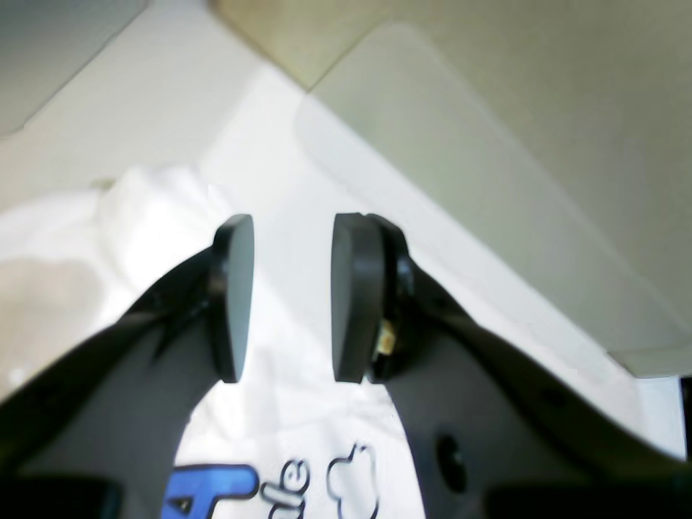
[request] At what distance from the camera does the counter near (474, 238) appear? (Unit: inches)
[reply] 18.1
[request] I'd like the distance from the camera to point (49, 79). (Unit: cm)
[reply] 23.5
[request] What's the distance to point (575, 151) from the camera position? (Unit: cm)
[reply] 35.4
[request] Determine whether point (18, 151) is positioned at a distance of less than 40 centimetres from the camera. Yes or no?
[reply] yes
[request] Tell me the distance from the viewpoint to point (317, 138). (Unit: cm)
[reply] 37.5
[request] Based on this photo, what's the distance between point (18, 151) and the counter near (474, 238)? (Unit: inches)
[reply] 16.5
